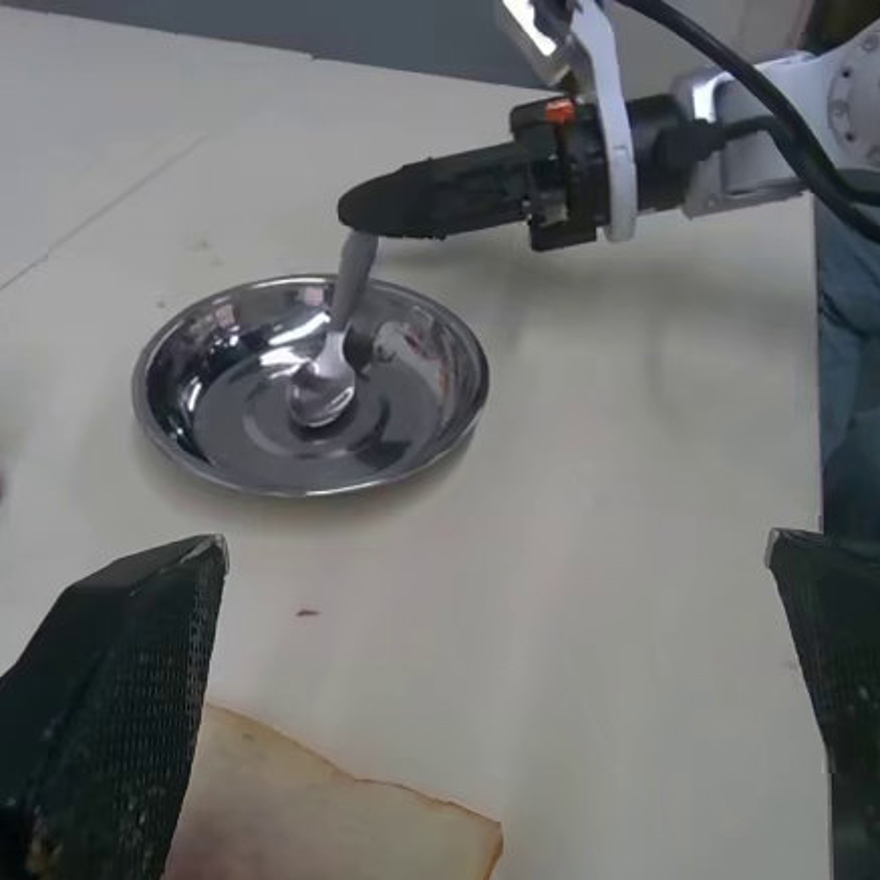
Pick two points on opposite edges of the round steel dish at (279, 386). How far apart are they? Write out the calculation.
Real size ≈ 13.6 cm
Endpoints: (133, 386), (486, 386)
Apparent size = 486 − 133 = 353 px
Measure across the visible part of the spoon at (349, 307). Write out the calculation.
Real size ≈ 8.3 cm
Endpoints: (309, 428), (373, 235)
Apparent size = √((373 − 309)² + (428 − 235)²) = 203 px
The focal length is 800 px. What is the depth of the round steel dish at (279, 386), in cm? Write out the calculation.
Distance from the camera = focal length × real size ÷ apparent size = 800 × 13.6 ÷ 353 = 30.8 cm
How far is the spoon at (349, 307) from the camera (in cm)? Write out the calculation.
Distance from the camera = focal length × real size ÷ apparent size = 800 × 8.3 ÷ 203 = 32.7 cm
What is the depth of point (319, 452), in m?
0.309
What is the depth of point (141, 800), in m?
0.073
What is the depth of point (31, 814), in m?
0.056
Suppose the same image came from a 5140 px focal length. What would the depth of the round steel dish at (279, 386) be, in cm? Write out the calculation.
Distance from the camera = focal length × real size ÷ apparent size = 5140 × 13.6 ÷ 353 = 198.0 cm
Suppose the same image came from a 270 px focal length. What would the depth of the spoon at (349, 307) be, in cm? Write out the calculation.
Distance from the camera = focal length × real size ÷ apparent size = 270 × 8.3 ÷ 203 = 11.0 cm
